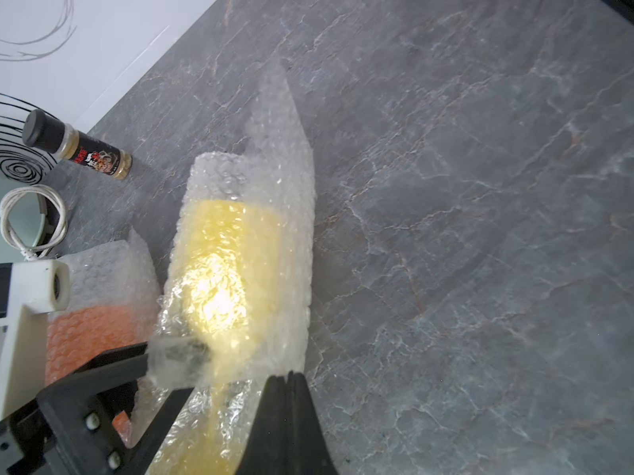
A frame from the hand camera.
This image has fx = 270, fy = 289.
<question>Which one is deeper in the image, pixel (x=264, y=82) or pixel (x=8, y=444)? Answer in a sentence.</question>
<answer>Measured from the camera, the farther of pixel (x=8, y=444) and pixel (x=264, y=82) is pixel (x=264, y=82).</answer>
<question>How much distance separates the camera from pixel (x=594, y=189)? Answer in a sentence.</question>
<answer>The distance between the lens and pixel (x=594, y=189) is 172 millimetres.</answer>
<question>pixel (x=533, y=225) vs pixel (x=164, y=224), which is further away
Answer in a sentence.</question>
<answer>As for pixel (x=533, y=225) and pixel (x=164, y=224), the farther away is pixel (x=164, y=224).</answer>
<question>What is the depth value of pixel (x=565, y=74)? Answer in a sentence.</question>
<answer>The camera sees pixel (x=565, y=74) at a depth of 190 millimetres.</answer>
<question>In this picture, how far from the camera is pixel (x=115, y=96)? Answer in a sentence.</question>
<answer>The image puts pixel (x=115, y=96) at a depth of 425 millimetres.</answer>
